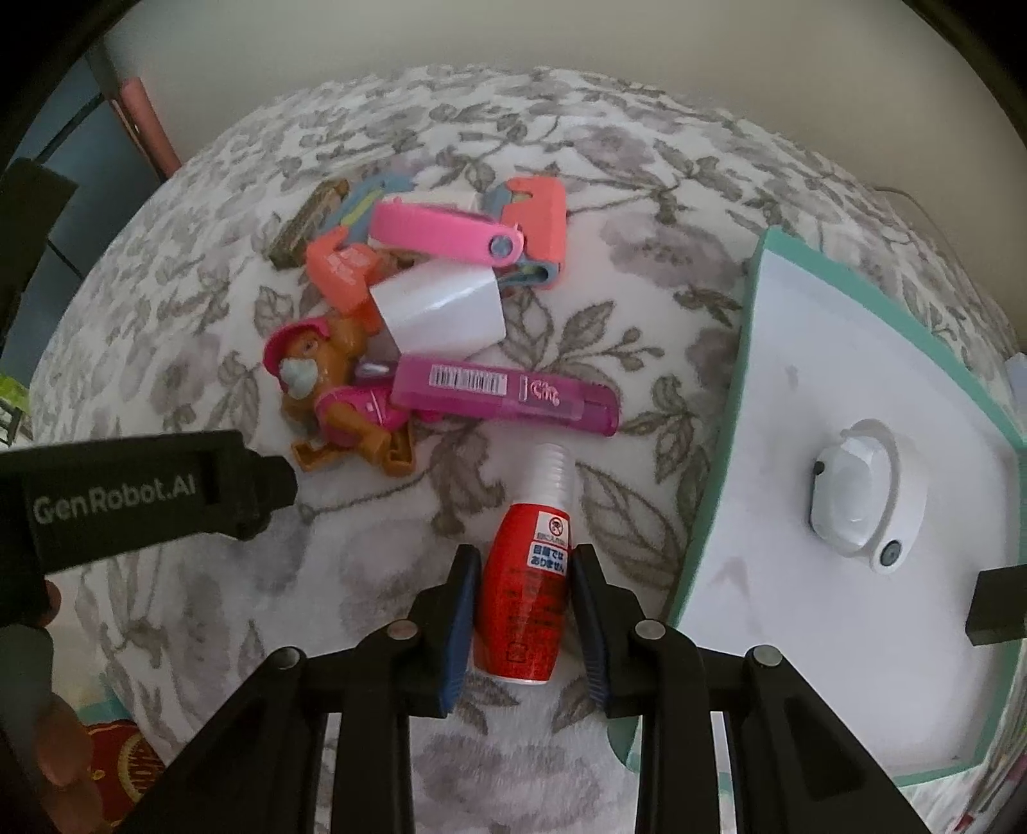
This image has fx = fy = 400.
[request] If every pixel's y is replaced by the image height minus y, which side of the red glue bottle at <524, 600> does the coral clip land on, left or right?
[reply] left
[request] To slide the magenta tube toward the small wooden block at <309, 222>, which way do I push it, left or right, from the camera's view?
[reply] left
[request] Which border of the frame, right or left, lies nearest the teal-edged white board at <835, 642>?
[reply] right
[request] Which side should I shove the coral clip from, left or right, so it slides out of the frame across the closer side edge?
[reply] right
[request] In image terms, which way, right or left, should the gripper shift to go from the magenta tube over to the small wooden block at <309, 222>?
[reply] left
